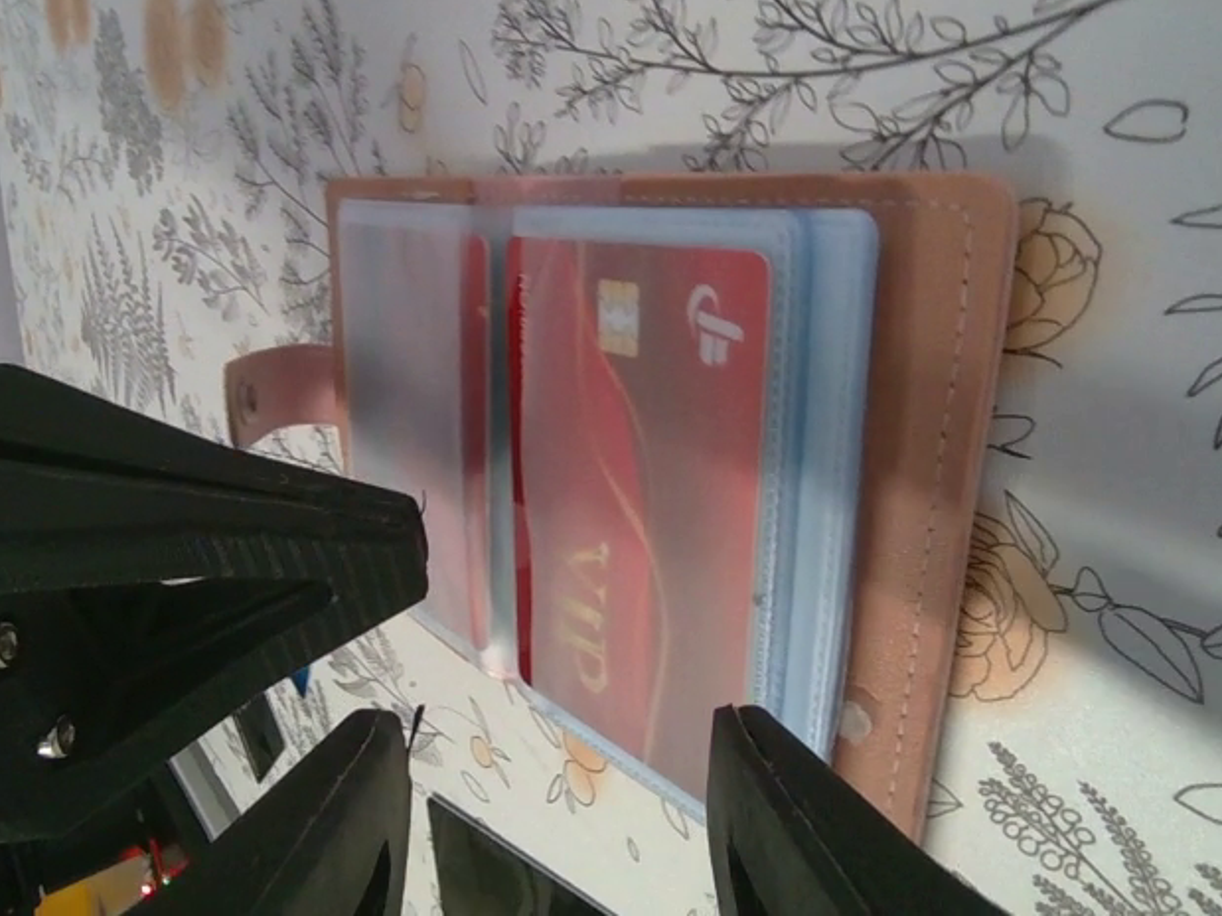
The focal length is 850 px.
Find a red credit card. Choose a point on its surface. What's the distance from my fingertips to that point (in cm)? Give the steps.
Where the fingertips would meet: pixel (569, 751), depth: about 9.5 cm
Red credit card: pixel (644, 314), depth: about 12.1 cm
Forward = object depth - fingertip depth = 12.1 - 9.5 = 2.6 cm
Right of the fingertips: about 1.1 cm
Down from the fingertips: about -5.3 cm
Straight-line distance = sqrt(forward^2 + right^2 + down^2) = sqrt(2.6^2 + 1.1^2 + (-5.3)^2) = 6.0 cm
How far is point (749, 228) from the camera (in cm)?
10.6
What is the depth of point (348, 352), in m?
0.199
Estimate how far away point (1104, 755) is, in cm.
9.6
